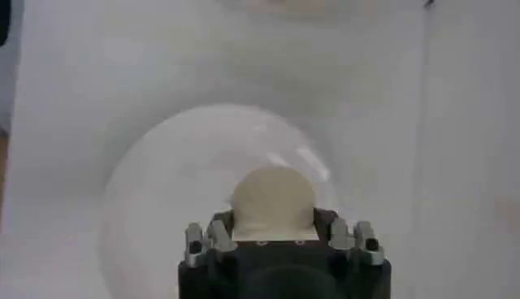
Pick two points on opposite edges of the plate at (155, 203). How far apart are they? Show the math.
Actual size ~ 27.9 cm
Edge pixels: (101, 247), (304, 135)
Size in the image = sqrt((304 - 101)**2 + (247 - 135)**2) = 232 px
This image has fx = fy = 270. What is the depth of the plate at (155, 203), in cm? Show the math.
Distance from the camera = focal length * actual size / size in the image = 270 * 27.9 / 232 = 32.5 cm
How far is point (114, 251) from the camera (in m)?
0.30
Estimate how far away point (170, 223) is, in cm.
32.8
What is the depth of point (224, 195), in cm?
35.1
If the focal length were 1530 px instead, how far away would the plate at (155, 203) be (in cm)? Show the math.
Distance from the camera = focal length * actual size / size in the image = 1530 * 27.9 / 232 = 184.0 cm
